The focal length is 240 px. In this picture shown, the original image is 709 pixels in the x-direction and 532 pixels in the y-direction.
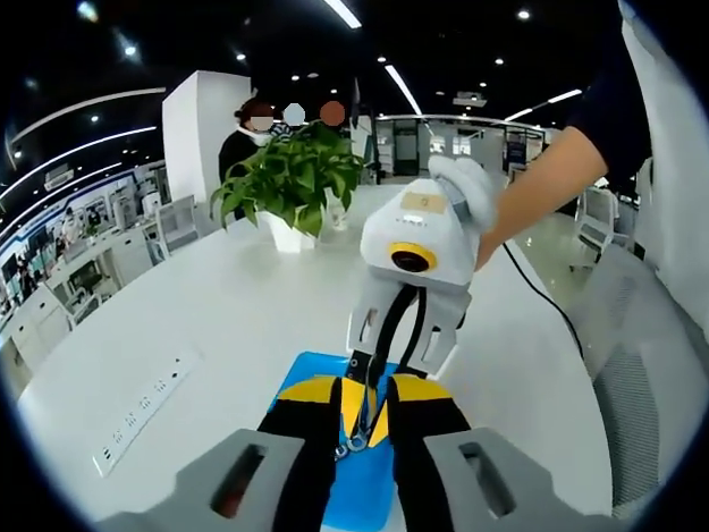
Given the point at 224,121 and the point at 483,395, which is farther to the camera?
the point at 224,121

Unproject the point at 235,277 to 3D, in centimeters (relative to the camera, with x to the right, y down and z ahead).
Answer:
(-29.3, 2.7, 53.7)

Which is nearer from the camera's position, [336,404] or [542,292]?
[336,404]

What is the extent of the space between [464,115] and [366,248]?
6.07 metres

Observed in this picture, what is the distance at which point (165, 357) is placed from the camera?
0.951 ft

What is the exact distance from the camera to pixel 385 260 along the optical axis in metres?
0.15

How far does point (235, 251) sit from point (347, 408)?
69.3cm

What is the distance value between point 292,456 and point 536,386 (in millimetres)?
300

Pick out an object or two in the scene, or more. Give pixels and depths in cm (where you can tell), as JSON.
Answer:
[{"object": "potted plant", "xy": [292, 183], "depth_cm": 49.5}, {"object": "small metal washer", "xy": [354, 440]}]

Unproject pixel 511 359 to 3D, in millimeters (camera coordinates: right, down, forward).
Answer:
(209, 125, 253)

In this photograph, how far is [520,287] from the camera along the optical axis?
1.293ft

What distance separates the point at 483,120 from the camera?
14.038ft

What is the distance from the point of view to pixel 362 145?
5.966 feet

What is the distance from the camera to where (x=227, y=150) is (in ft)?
3.89

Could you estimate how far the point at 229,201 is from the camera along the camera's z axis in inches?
18.81

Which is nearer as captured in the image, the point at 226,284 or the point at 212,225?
the point at 226,284

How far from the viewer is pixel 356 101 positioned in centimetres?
148.9

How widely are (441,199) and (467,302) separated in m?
0.08
